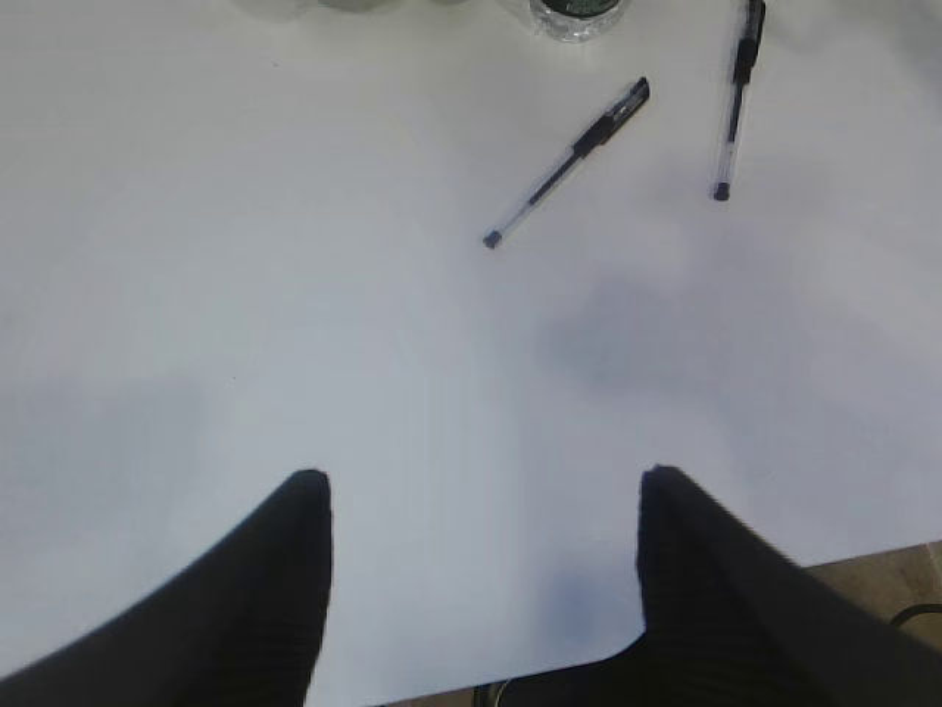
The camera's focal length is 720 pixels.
Prompt: What lateral offset do the fingertips have to make up to be aligned with the bottle?
Response: 5.3 cm right

Prompt: On which side, left or right, of the fingers is the pen at (x=615, y=117)?
Response: right

Prompt: Ignoring left-right and up-down, how far ahead of the fingers along the approach axis is the pen at (x=615, y=117)?
Response: roughly 36.8 cm

Prompt: What distance is the bottle from the camera at?
Response: roughly 45.6 cm

Prompt: Please tell me how far I should go up or down in the end effector's frame to center on the bottle.
Response: 8.6 cm up

Prompt: Does the robot need to move its hand up or down, as its camera sees things, to point at the pen at (x=615, y=117)?
Response: up

